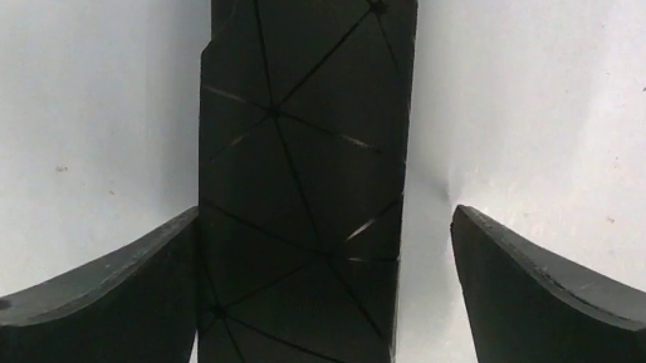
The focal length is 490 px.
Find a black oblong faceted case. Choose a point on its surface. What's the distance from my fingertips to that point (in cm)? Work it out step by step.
Where the fingertips would meet: pixel (331, 218), depth ≈ 14.9 cm
Black oblong faceted case: pixel (308, 62), depth ≈ 11.8 cm
Ahead = object depth - fingertip depth = 11.8 - 14.9 = -3.1 cm
Right of the fingertips ≈ -0.5 cm
Down from the fingertips ≈ -4.1 cm
Distance = √(ahead² + right² + down²) = √((-3.1)² + (-0.5)² + (-4.1)²) = 5.2 cm
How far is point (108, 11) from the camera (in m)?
0.14
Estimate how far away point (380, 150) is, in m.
0.12
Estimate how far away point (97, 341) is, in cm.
7.9
